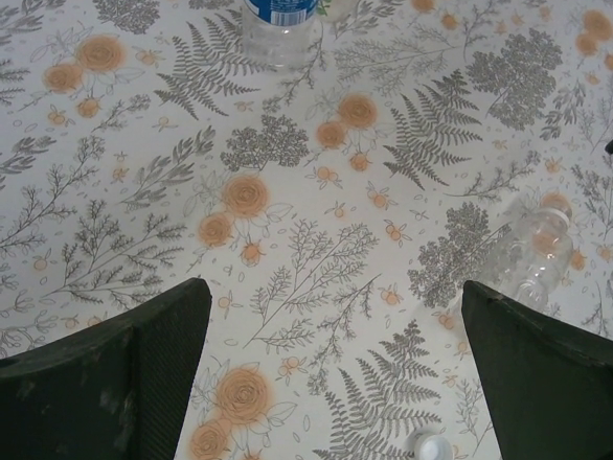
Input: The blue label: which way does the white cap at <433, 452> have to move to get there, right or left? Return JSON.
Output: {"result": "left"}
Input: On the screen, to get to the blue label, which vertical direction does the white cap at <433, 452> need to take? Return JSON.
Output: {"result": "up"}
